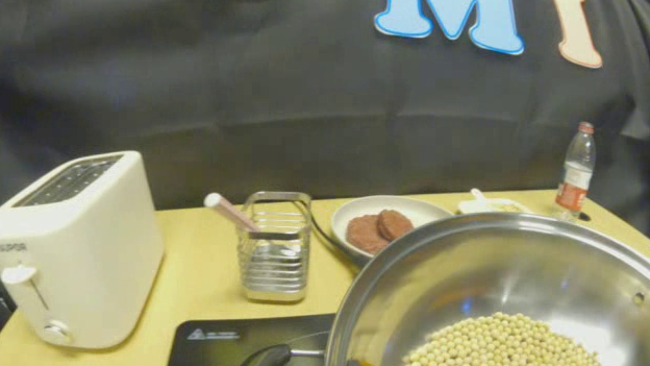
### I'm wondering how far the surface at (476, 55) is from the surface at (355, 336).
680mm

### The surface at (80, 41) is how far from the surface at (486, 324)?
704mm

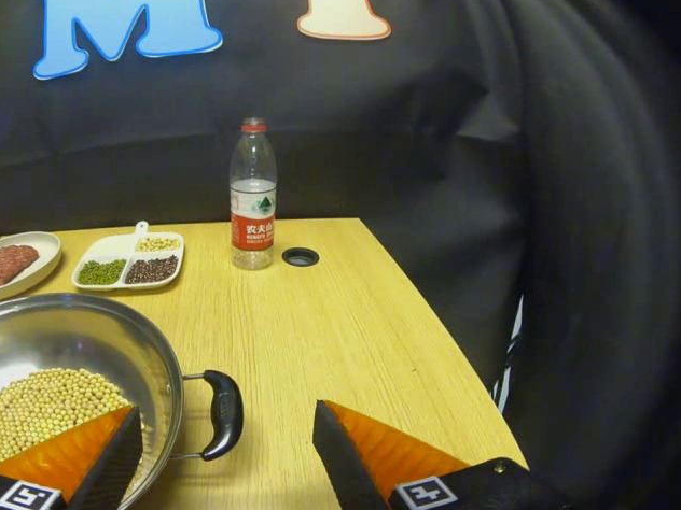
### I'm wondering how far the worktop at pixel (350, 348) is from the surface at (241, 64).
518mm

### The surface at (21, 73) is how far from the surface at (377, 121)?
677mm

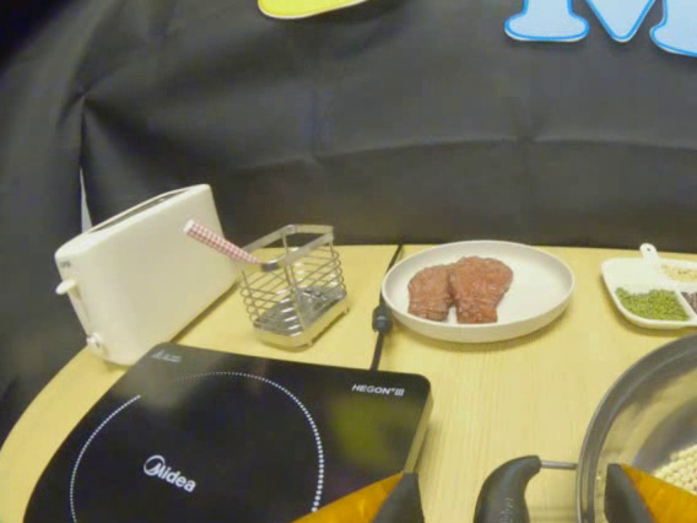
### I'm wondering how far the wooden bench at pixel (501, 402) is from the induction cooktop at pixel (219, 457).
213mm

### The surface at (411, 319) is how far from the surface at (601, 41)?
496mm

